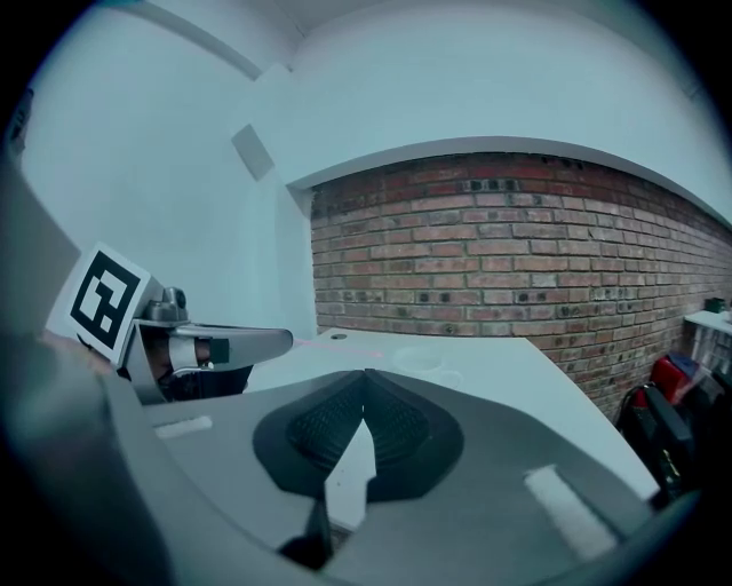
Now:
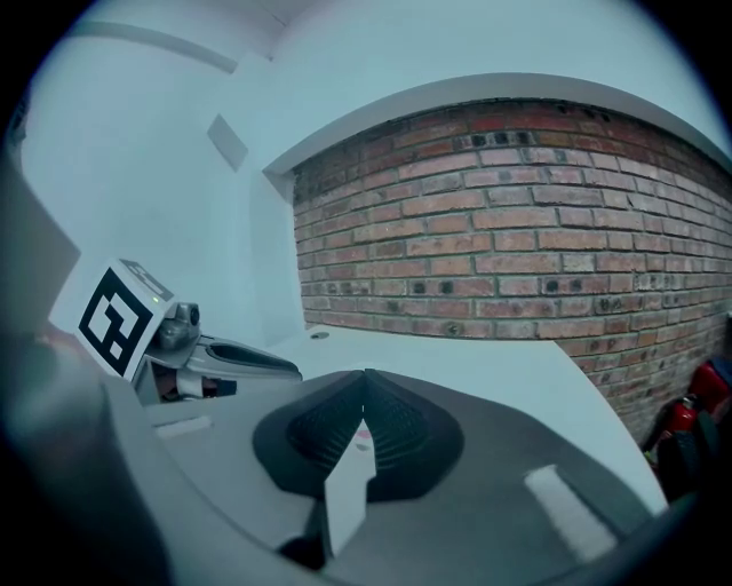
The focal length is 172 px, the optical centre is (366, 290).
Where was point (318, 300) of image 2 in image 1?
[333, 306]
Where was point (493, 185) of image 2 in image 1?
[483, 222]
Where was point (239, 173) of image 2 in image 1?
[261, 183]
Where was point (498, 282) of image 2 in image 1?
[483, 294]
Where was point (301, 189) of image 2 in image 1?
[320, 206]
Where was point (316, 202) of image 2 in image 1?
[335, 219]
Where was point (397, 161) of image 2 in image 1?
[410, 195]
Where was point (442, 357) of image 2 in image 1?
[444, 349]
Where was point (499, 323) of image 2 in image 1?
[483, 324]
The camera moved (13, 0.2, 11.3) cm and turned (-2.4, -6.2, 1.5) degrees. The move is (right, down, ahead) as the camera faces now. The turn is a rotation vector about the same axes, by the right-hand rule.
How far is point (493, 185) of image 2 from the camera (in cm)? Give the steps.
Same point in image 1: (483, 222)
Lens distortion: too large to triangulate
Depth by eye: about 35.5 cm
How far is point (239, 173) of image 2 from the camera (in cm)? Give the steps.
Same point in image 1: (261, 183)
Lens distortion: too large to triangulate
Depth by eye: about 56.0 cm
